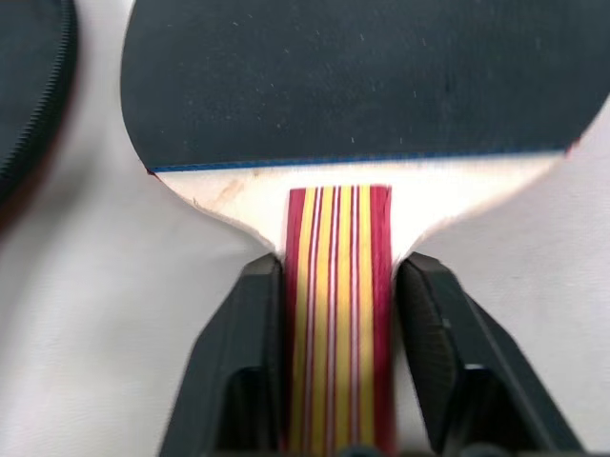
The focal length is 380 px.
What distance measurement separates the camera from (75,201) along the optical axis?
0.129 meters

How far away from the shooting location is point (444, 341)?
63 mm

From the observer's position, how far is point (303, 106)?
108 mm

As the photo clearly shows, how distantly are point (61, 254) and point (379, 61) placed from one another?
0.117 meters

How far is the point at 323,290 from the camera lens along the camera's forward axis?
0.081m

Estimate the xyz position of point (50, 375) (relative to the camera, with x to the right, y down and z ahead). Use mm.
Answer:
(-72, 42, 107)

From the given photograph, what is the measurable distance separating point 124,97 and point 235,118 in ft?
0.136

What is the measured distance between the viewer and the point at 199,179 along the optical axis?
0.108m

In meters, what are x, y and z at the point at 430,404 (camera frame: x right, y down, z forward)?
(0.023, 0.031, 0.065)

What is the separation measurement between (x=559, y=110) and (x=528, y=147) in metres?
0.013

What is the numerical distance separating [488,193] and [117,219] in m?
0.113

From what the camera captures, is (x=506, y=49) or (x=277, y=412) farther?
(x=506, y=49)

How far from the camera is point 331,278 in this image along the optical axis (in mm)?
83

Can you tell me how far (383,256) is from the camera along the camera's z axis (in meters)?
0.086

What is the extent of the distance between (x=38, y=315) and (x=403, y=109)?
4.90 inches

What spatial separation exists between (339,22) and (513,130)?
0.059 metres

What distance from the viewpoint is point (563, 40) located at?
0.324 feet

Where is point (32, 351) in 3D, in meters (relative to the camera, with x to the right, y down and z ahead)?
(-0.079, 0.036, 0.110)

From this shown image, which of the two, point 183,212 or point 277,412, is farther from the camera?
point 183,212

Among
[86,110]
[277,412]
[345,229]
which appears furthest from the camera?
[86,110]

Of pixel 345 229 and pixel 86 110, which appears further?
pixel 86 110

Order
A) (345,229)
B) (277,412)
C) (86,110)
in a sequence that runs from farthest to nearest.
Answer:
(86,110) > (345,229) > (277,412)

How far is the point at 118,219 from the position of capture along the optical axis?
0.410 ft
